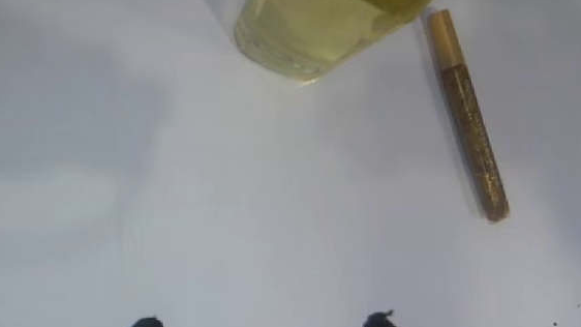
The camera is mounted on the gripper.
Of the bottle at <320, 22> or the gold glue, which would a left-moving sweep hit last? the bottle
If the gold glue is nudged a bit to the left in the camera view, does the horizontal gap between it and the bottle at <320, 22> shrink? yes
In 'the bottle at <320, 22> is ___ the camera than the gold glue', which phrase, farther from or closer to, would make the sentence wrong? farther from
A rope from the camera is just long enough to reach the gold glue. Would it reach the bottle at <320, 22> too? yes
